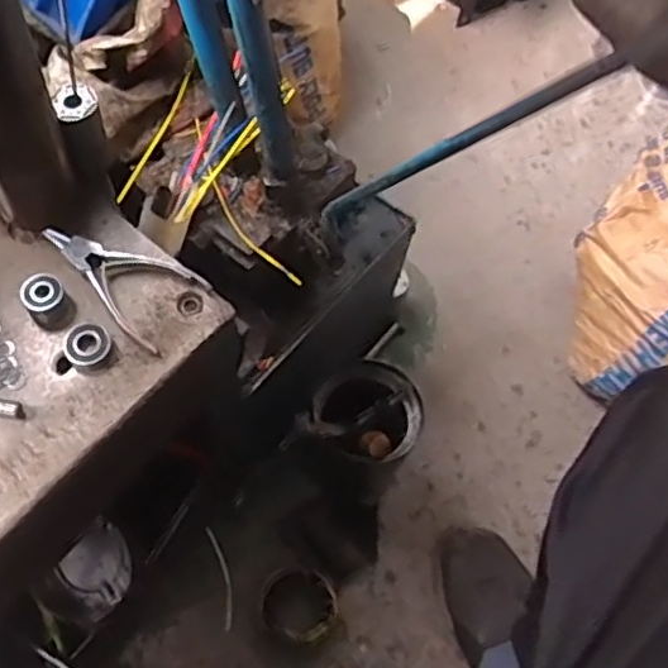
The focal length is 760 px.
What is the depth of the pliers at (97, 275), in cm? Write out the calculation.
Opposite edges: (42, 233), (211, 290)
True span across the view: about 13.6 cm
Span in the image = sqrt((211 - 42)^2 + (290 - 233)^2) = 178 px
Distance = focal length * true span / span in the image = 760 * 13.6 / 178 = 58.1 cm
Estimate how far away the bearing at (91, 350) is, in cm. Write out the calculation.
Opposite edges: (63, 347), (114, 347)
True span across the view: about 3.8 cm
Span in the image = 114 - 63 = 51 px
Distance = focal length * true span / span in the image = 760 * 3.8 / 51 = 56.6 cm
